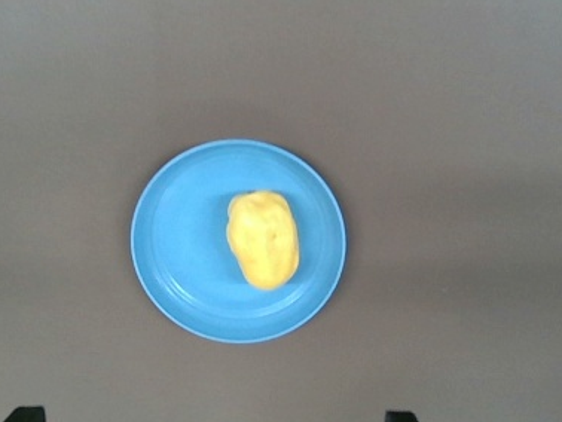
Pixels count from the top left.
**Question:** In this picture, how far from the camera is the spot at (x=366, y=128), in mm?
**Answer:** 522 mm

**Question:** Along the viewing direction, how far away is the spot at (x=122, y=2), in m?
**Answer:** 0.490 m

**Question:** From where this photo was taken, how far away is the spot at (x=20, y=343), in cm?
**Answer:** 57.9 cm

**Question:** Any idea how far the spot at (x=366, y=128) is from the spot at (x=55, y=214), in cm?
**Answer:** 30.3 cm

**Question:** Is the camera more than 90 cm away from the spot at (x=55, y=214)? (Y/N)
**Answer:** N

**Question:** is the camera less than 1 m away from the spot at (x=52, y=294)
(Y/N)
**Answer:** Y

